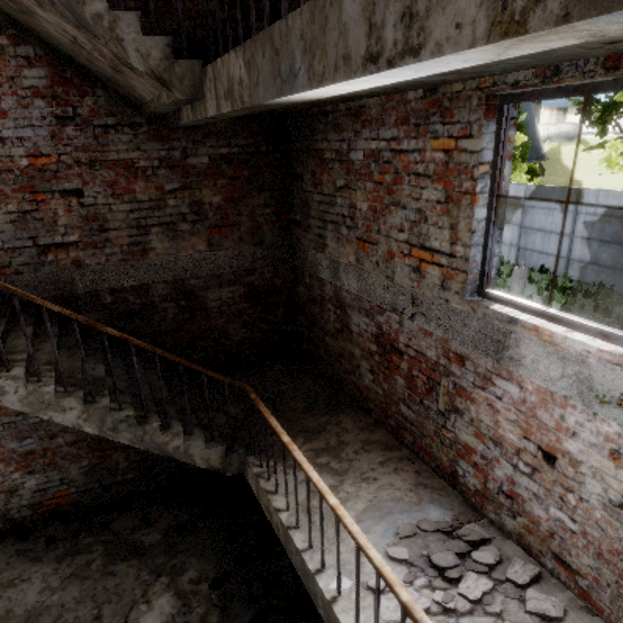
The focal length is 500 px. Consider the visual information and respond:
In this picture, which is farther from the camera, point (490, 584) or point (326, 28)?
point (490, 584)

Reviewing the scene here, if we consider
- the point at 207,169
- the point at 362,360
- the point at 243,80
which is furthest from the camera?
the point at 207,169

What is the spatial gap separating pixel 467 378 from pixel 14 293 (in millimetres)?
3713

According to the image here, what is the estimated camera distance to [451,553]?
11.9ft

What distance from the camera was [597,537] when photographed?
3.12m

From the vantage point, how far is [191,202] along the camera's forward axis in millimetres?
6639

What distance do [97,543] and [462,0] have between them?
7073mm

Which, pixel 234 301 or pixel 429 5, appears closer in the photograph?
pixel 429 5

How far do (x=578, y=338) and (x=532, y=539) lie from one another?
163 centimetres

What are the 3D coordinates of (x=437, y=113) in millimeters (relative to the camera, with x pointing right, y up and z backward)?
(954, 1465, -4122)

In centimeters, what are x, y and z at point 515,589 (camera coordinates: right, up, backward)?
(148, -201, -339)

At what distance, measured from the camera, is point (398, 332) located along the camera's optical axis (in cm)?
504

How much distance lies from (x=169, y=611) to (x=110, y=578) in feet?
3.32

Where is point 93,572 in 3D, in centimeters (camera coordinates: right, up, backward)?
(-277, -330, -585)

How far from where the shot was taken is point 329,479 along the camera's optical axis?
4.70 metres

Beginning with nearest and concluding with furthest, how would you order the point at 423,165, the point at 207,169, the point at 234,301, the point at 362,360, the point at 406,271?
the point at 423,165 < the point at 406,271 < the point at 362,360 < the point at 207,169 < the point at 234,301

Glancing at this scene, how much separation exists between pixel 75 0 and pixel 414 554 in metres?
4.63

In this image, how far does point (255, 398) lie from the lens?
470 cm

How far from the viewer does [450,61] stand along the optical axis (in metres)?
1.71

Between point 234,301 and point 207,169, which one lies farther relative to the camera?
point 234,301

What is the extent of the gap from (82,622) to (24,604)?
84cm

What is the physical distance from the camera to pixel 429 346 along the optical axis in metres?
4.58

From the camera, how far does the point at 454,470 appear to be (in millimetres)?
4451
